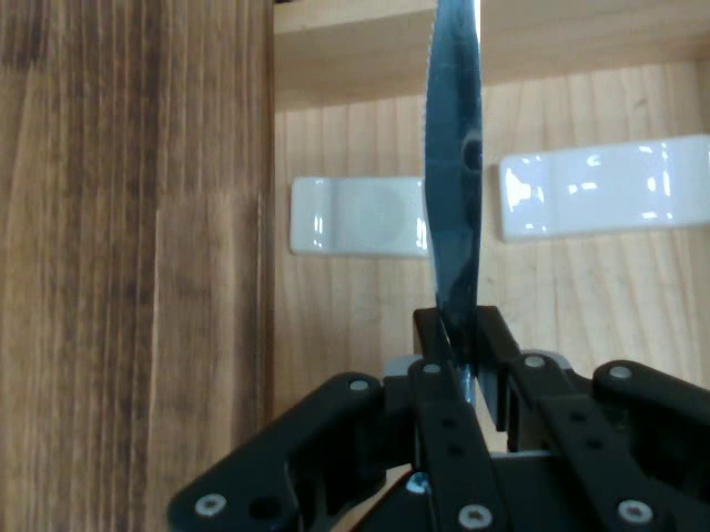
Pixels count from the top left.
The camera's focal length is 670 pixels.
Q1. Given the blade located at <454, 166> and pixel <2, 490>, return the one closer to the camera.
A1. the blade located at <454, 166>

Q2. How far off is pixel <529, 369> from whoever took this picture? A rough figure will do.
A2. around 15 centimetres

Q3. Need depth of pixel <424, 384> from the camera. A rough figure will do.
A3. around 14 centimetres

